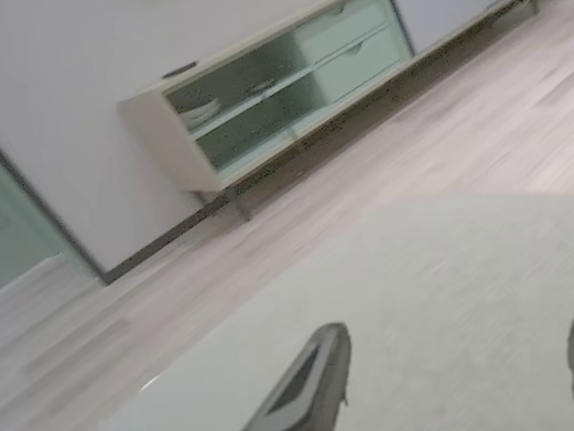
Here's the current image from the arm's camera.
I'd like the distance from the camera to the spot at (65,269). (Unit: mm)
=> 2810 mm.
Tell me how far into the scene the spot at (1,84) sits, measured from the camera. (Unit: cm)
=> 202.7 cm.
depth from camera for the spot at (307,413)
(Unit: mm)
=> 85 mm.
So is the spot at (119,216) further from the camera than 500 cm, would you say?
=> No.
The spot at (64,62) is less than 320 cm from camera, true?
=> Yes.
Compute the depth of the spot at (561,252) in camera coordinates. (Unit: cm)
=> 33.4 cm.
